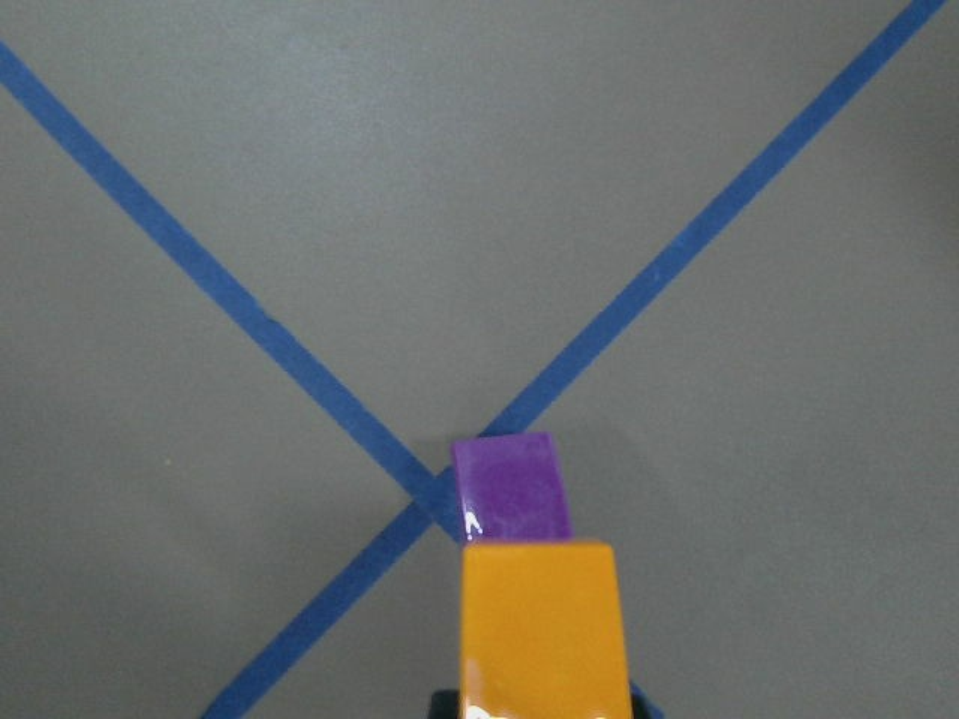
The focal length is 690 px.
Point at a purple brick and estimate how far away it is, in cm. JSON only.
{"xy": [513, 484], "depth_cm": 20.2}
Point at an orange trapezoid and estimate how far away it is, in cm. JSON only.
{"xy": [541, 631], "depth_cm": 14.0}
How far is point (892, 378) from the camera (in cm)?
24.3
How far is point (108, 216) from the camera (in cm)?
23.1
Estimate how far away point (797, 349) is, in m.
0.24
